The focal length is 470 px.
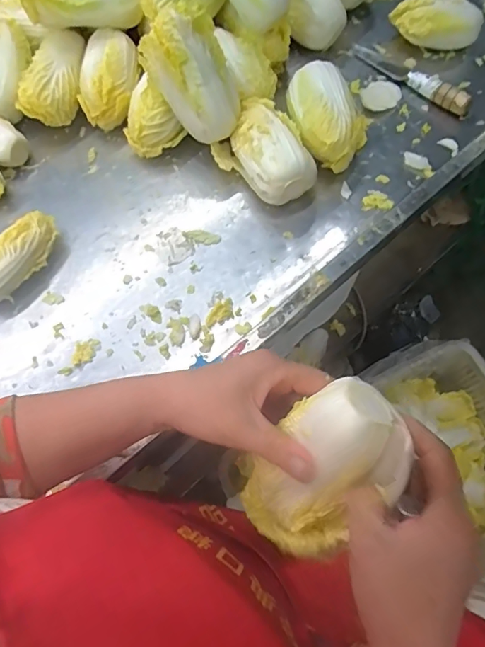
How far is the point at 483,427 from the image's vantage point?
1064 millimetres

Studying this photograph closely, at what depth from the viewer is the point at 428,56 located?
2.197 feet

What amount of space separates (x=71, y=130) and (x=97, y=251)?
201 millimetres

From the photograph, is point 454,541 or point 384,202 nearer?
point 454,541

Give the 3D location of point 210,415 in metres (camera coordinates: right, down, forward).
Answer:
(-0.021, 0.061, 0.310)

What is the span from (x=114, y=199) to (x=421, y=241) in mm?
856

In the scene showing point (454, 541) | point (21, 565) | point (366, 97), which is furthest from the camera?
point (366, 97)

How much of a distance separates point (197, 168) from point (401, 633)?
1.750 ft

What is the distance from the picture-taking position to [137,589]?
21.5 centimetres

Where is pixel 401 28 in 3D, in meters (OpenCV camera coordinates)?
(0.220, -0.408, 0.650)

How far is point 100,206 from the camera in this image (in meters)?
0.59

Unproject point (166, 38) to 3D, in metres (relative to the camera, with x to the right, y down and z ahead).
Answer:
(-0.084, -0.314, 0.517)

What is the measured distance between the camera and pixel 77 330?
527 millimetres

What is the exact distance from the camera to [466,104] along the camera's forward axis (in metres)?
0.60

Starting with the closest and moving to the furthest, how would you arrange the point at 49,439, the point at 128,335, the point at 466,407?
the point at 49,439 < the point at 128,335 < the point at 466,407

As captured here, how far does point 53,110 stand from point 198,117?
199mm

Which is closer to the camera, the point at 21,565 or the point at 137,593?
the point at 21,565

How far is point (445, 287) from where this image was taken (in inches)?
55.17

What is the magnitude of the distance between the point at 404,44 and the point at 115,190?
0.47 meters

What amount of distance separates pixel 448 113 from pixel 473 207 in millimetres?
629

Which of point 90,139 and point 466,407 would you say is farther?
point 466,407

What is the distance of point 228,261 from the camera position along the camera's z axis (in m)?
0.55

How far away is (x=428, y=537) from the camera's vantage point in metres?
0.25
